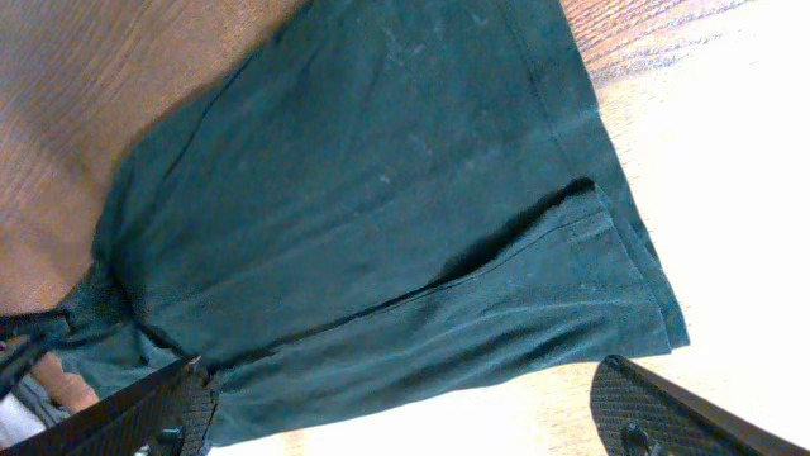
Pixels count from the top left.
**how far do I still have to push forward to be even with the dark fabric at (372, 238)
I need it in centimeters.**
17.0 cm

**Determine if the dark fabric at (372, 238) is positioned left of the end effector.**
yes

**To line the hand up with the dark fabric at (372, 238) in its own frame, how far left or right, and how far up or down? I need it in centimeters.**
left: 2.0 cm; down: 4.8 cm

